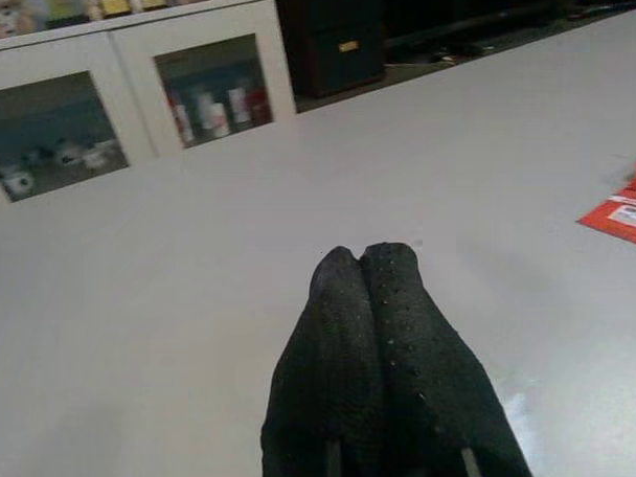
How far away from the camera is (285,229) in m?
0.36

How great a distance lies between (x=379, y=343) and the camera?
0.220 feet

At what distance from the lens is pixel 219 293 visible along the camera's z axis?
0.30m

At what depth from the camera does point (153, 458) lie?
20.2 cm

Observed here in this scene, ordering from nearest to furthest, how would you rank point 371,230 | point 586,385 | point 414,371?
point 414,371 → point 586,385 → point 371,230

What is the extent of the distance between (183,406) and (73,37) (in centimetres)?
87.0

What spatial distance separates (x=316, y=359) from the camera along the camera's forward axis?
0.212ft

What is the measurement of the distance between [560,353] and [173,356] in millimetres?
214

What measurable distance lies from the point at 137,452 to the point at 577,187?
35.8cm

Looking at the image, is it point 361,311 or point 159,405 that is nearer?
point 361,311

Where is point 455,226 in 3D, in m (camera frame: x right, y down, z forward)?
(0.106, -0.009, 0.325)

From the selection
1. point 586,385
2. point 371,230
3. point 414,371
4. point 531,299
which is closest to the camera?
point 414,371

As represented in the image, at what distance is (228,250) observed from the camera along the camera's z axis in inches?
13.85

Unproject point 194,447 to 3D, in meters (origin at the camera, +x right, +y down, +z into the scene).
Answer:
(-0.059, 0.099, 0.204)

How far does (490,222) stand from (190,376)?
0.771 feet

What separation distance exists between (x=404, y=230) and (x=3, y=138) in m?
0.92

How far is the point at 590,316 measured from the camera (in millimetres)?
227

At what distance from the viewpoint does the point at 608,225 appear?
289 mm

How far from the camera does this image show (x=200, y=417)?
21.7 centimetres

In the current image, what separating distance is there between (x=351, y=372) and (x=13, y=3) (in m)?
1.26

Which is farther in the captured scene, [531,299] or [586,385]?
[531,299]

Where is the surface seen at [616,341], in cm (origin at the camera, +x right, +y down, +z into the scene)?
(15.0, 5.2, 21.0)

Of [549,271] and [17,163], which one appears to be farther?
[17,163]
